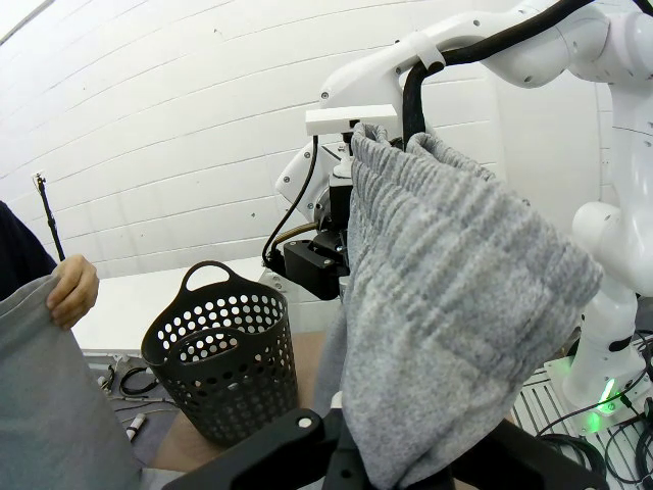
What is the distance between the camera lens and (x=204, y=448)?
0.52 m

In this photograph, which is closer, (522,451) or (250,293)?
(522,451)

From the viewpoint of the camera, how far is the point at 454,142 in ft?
5.06

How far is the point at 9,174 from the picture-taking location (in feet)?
5.77

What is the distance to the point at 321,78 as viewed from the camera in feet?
4.82

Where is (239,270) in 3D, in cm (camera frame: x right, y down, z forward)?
(-29.6, 7.0, 124.8)

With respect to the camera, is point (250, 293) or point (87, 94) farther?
point (87, 94)

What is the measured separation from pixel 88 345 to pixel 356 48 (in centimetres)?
150.2

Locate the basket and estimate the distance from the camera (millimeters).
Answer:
(218, 358), 441 millimeters

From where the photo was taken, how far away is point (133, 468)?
0.46 m

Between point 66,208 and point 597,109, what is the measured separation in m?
2.86

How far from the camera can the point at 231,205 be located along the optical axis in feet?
5.63

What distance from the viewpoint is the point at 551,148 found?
4.466 ft

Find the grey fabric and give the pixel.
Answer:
(459, 306)

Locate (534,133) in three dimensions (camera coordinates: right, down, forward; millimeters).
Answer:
(899, -500, 1354)

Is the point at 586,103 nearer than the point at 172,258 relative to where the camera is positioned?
Yes

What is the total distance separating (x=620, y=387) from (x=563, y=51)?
0.61 meters

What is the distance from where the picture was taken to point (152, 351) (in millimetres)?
487
